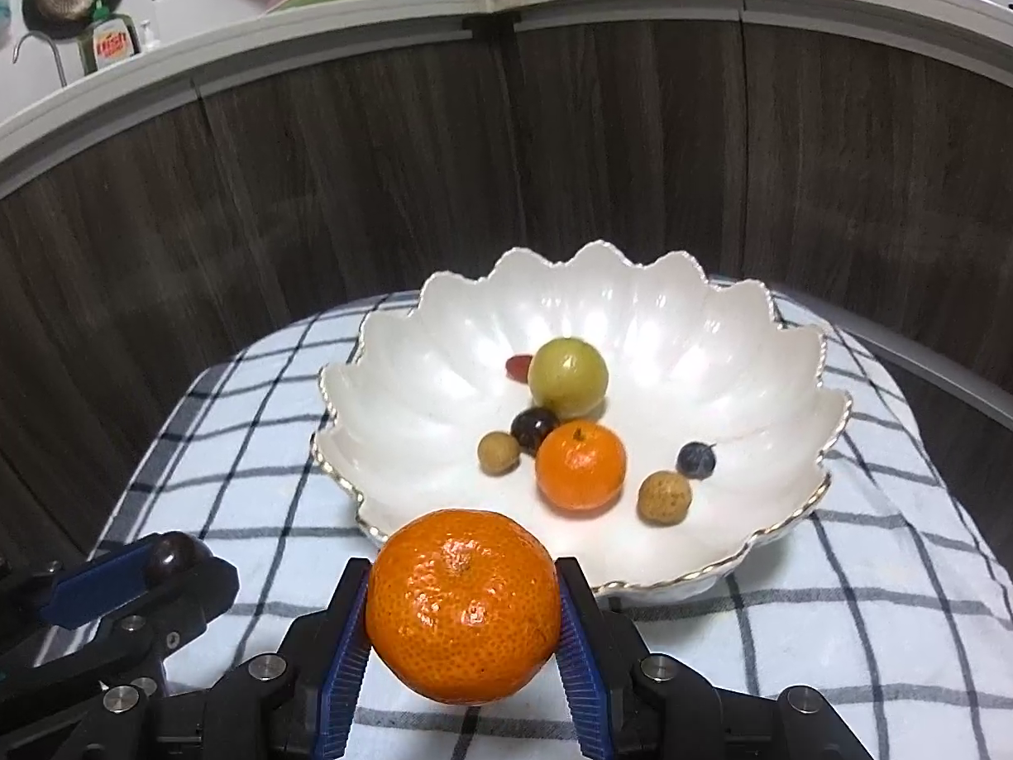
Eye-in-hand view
Query: If you set aside whichever of the smaller mandarin @ (x=580, y=466) and the large mandarin @ (x=463, y=606) is farther from the camera, is the large mandarin @ (x=463, y=606) what remains?
A) yes
B) no
Result: A) yes
Query: With one ping from a sonar on the camera, would it pick up the echo off the large mandarin @ (x=463, y=606) before the one off the blueberry?
A) yes
B) no
Result: A) yes
Query: After rotating the image 180 degrees, would the large mandarin @ (x=463, y=606) be shown lower than the blueberry?
A) yes
B) no
Result: B) no
Query: To pan the camera from the blueberry toward the large mandarin @ (x=463, y=606), which way should it not turn, left or right?
A) left
B) right
Result: B) right
Query: Suppose a light puff of air blows the blueberry slightly toward the camera's right. Do the blueberry and the large mandarin @ (x=463, y=606) end up closer together or further apart?
A) further apart
B) closer together
Result: A) further apart
Query: Scanning the photo from top to bottom, do you reach the large mandarin @ (x=463, y=606) before the yellow-green fruit @ (x=568, y=377)?
A) yes
B) no
Result: B) no
